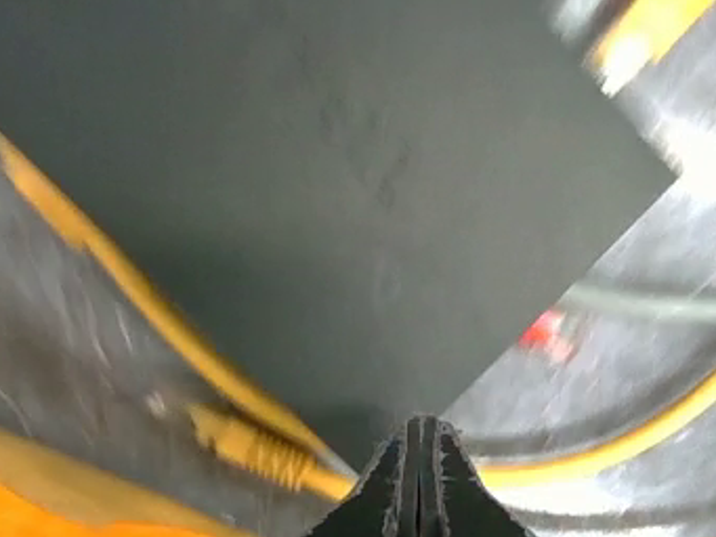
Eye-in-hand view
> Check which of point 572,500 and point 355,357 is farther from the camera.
Point 572,500
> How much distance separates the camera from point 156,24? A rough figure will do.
7 inches
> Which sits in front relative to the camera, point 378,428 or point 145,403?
Point 378,428
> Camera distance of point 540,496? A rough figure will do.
9 inches
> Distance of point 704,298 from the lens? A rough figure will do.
8 inches
